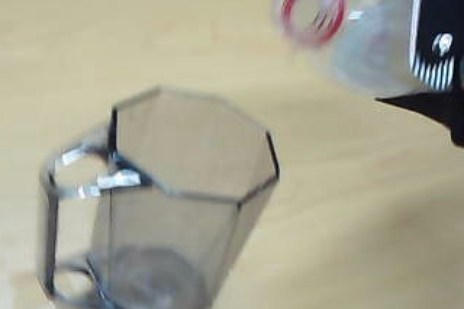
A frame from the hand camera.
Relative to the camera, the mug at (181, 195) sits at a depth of 26.9 centimetres.
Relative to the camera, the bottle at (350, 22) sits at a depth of 31.4 centimetres.
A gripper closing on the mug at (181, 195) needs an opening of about 9.5 centimetres.
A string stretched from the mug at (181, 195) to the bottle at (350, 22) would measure 11.9 centimetres.
